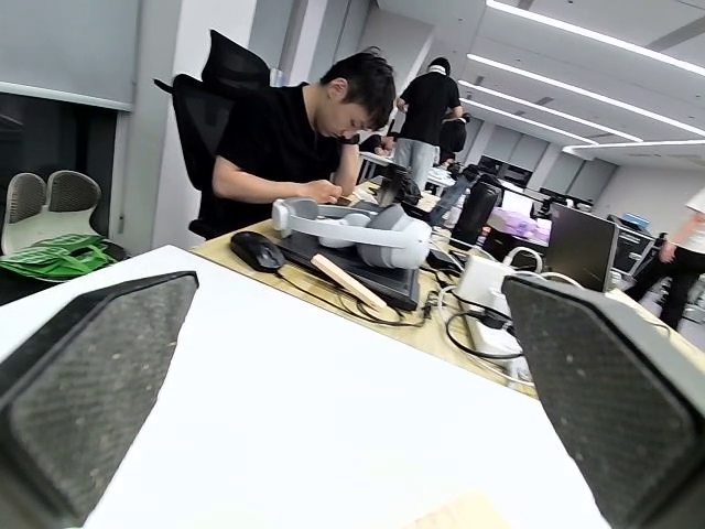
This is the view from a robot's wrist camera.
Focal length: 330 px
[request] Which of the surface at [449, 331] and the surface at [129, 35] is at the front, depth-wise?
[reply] the surface at [449, 331]
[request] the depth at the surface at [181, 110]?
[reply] 90.5 cm
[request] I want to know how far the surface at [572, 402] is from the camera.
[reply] 6.6 cm
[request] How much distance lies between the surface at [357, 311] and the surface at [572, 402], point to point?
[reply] 41.7 cm
